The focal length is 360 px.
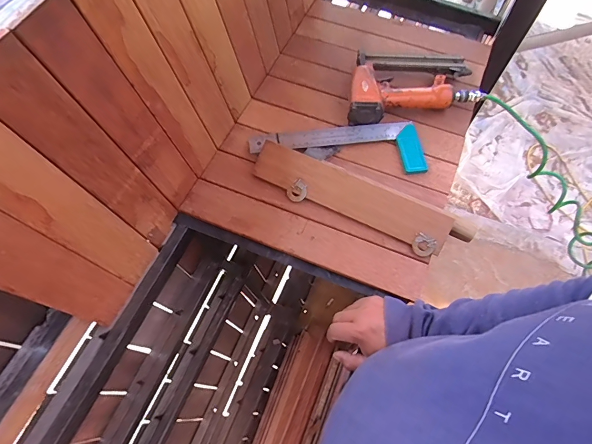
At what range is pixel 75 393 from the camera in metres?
0.508

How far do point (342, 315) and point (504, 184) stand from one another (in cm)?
141.6

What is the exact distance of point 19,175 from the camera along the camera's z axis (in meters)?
0.379

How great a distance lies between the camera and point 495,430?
0.661 ft

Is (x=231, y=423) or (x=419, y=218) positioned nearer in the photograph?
(x=419, y=218)

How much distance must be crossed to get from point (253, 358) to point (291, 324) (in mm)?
142

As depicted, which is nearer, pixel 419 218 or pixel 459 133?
pixel 419 218

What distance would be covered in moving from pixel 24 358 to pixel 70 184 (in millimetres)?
250

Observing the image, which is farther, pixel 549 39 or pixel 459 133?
pixel 549 39

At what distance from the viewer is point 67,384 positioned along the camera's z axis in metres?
0.514

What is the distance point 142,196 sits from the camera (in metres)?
0.532

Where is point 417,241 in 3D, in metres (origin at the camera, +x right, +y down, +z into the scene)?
(0.191, 0.031, 0.551)

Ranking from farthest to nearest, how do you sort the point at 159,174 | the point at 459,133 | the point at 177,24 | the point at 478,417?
the point at 459,133 > the point at 159,174 > the point at 177,24 > the point at 478,417

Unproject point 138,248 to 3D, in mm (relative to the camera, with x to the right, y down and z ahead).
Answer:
(-232, 40, 553)

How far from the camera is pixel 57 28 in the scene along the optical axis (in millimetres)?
372

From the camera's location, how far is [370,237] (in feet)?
1.874

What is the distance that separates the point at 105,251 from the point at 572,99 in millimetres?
2384

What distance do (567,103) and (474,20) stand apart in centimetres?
155.2

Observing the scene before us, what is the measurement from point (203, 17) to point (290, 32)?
290mm

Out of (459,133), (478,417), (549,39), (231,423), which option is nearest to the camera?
(478,417)

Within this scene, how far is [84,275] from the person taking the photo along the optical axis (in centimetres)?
47.9

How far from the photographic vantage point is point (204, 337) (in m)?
0.764

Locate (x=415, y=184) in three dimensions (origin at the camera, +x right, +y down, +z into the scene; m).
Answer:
(0.209, -0.066, 0.613)
